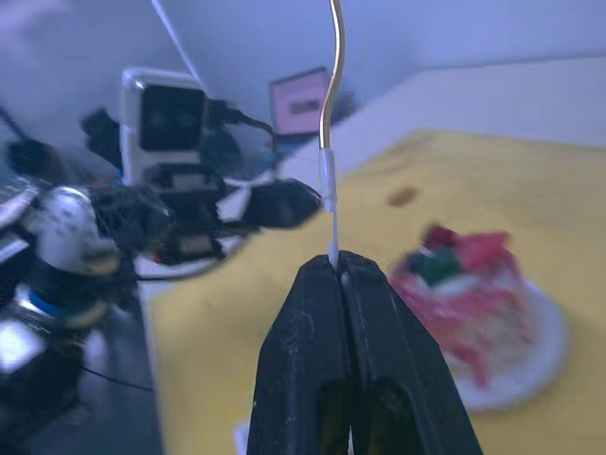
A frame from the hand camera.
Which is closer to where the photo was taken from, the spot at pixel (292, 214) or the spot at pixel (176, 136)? The spot at pixel (292, 214)
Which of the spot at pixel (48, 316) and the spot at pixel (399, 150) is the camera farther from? The spot at pixel (399, 150)
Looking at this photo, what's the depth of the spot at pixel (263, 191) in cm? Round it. 22 centimeters
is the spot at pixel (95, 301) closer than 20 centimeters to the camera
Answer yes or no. No
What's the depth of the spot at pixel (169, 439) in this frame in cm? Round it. 31 centimeters
